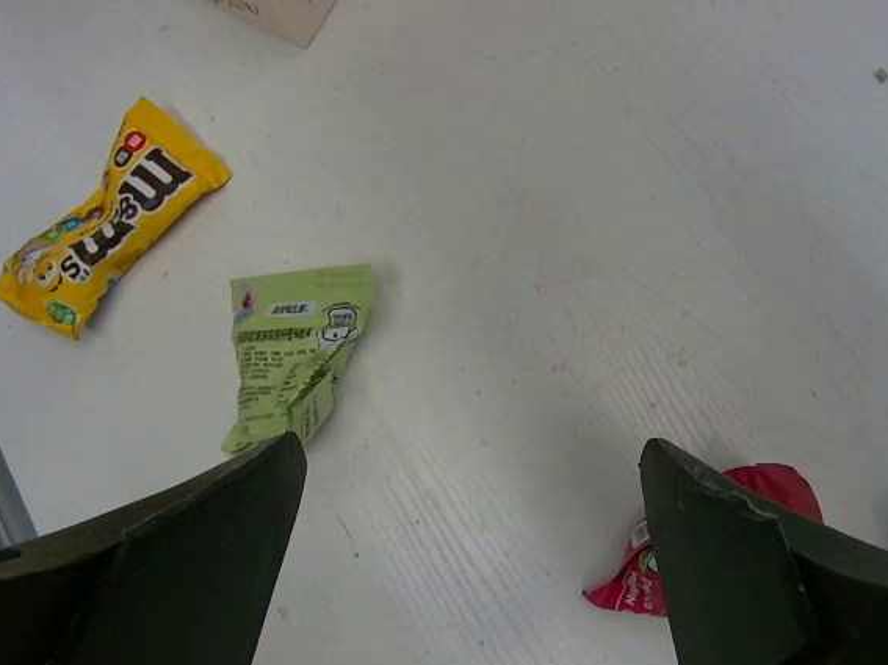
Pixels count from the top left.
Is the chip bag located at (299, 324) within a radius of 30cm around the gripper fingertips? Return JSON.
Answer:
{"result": true}
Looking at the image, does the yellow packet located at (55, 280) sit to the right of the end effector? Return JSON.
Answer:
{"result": false}
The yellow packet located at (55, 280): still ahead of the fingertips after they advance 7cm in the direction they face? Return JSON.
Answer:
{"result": true}
